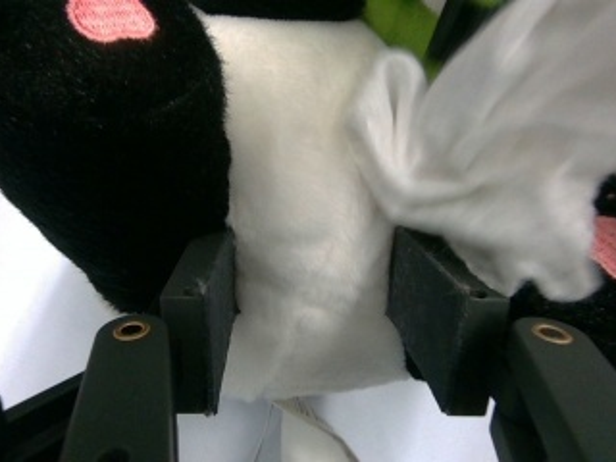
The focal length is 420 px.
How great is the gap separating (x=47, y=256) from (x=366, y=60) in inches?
6.31

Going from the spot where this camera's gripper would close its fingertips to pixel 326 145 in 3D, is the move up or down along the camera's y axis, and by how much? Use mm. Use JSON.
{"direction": "up", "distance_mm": 28}

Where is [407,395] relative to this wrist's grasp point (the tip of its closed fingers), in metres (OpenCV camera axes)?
(0.039, 0.060, 0.061)

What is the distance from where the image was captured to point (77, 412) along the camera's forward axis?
47mm

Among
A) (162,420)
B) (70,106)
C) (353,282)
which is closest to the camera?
(162,420)

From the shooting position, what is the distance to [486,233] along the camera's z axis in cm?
8.1

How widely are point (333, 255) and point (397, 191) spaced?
19 millimetres

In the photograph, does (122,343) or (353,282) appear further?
(353,282)

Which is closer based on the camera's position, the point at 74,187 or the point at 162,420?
the point at 162,420

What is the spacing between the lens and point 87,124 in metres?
0.070

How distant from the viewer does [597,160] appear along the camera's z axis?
70 mm

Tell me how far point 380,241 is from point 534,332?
37 millimetres

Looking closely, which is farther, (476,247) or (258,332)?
(258,332)

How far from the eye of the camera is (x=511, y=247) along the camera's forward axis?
3.12 inches

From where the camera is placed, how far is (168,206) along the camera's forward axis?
92mm

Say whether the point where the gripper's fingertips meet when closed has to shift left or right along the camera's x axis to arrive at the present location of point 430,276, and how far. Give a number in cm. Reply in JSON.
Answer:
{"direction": "right", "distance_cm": 2.2}

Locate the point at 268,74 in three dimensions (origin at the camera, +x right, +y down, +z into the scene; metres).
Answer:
(-0.010, -0.040, 0.105)

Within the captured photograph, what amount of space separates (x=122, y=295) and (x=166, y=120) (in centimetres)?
4.8

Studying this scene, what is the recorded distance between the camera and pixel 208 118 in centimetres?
8.7

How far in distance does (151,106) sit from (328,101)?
4.6 cm

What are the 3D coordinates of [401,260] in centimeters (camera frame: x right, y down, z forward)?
(2.0, 0.6, 9.2)

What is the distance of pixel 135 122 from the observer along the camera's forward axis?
0.244 feet

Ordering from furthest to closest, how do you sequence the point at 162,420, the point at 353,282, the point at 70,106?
the point at 353,282 → the point at 70,106 → the point at 162,420

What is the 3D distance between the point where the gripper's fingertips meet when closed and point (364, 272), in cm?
2.1

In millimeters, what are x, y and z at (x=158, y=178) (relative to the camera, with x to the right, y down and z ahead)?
(-32, -11, 86)

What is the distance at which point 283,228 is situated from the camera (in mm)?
92

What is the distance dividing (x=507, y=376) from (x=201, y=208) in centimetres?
6.3
